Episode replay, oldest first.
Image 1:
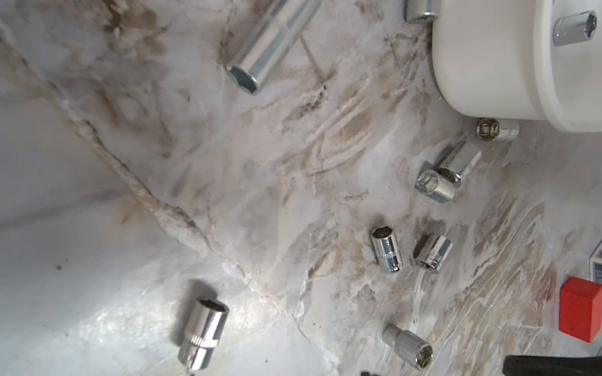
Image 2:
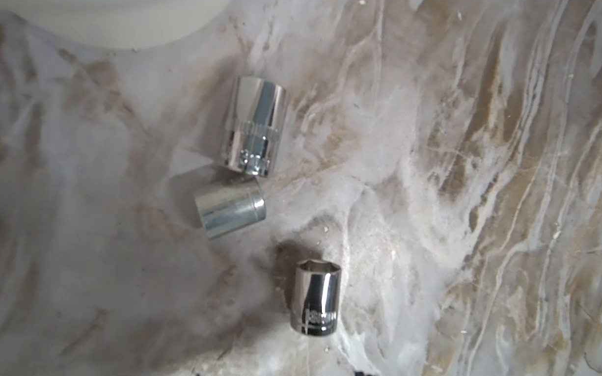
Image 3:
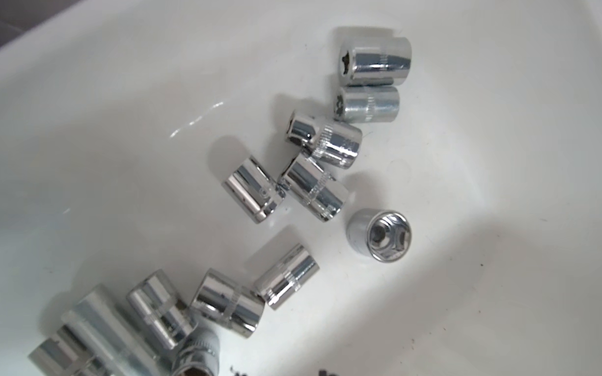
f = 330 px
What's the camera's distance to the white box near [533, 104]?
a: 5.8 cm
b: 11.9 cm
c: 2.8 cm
b
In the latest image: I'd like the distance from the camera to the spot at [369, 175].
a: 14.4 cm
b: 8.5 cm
a
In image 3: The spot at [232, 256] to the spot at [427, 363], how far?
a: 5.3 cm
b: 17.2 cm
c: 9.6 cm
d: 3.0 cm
c
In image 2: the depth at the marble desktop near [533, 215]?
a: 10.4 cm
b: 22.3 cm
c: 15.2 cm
c
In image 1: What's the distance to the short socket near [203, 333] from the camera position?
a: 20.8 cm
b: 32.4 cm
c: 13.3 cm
c
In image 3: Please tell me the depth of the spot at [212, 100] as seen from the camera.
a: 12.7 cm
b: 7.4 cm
a
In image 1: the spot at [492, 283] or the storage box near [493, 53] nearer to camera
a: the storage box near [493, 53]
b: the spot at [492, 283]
a
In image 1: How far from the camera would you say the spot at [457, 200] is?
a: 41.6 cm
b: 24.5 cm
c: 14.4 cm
b
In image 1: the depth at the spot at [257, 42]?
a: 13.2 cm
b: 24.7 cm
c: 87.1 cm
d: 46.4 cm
a
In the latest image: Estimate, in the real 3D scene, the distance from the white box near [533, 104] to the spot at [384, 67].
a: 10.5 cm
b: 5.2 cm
b
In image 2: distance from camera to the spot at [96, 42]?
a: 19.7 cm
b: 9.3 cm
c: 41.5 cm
b
